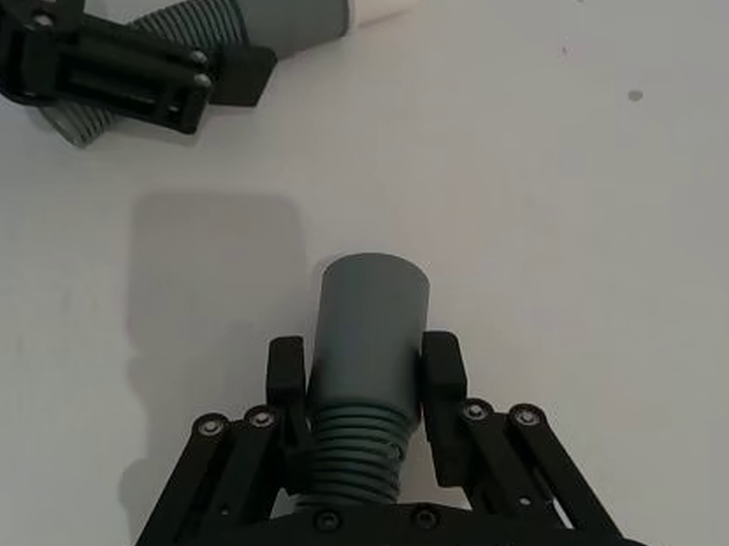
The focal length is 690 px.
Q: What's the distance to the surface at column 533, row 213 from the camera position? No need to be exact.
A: 0.21 metres.
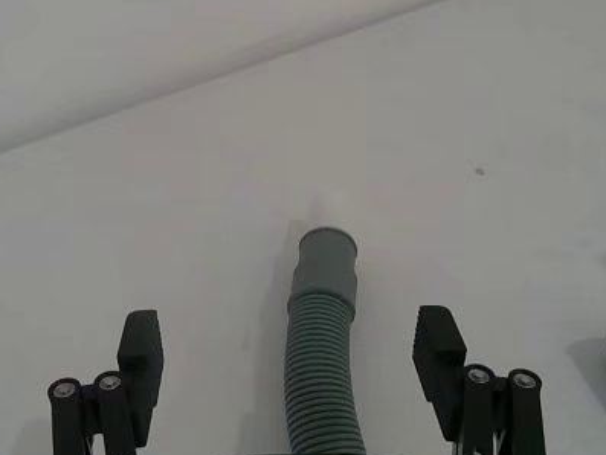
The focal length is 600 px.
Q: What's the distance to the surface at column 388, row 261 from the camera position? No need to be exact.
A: 0.27 metres.
